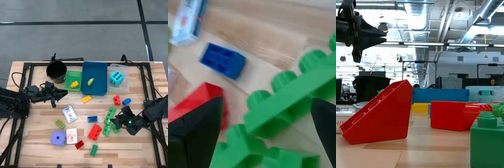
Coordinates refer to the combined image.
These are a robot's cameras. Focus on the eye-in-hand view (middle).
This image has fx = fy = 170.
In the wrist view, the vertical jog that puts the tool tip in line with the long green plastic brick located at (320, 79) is 0.3 in up.
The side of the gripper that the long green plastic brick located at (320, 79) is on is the right.
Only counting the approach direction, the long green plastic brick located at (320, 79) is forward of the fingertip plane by 0.8 in.
